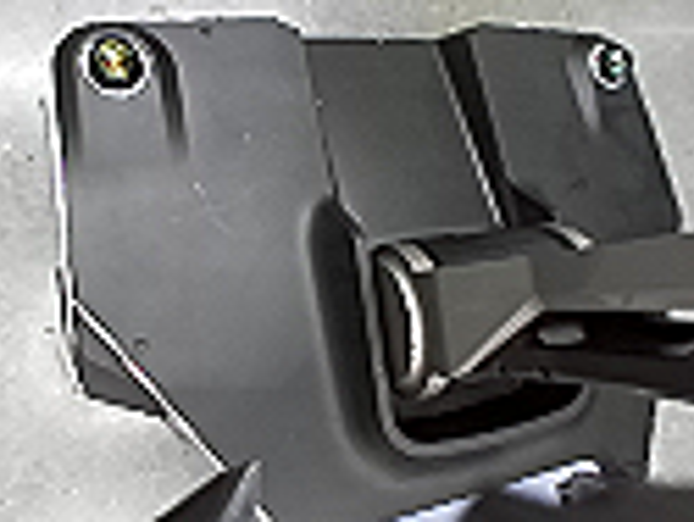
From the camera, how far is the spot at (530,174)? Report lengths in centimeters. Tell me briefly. The camera sees the spot at (530,174) at a depth of 54.1 centimeters.
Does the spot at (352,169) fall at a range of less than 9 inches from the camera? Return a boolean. false
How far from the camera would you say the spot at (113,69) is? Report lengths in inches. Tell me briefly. Along the camera's viewing axis, the spot at (113,69) is 16.0 inches out.
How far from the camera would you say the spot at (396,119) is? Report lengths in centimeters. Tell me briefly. The range from the camera to the spot at (396,119) is 55.1 centimeters.
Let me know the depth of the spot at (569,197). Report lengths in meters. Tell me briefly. The z-distance from the camera to the spot at (569,197) is 0.549 meters.
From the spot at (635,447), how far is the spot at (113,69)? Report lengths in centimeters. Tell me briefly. The distance from the spot at (635,447) to the spot at (113,69) is 61.3 centimeters.
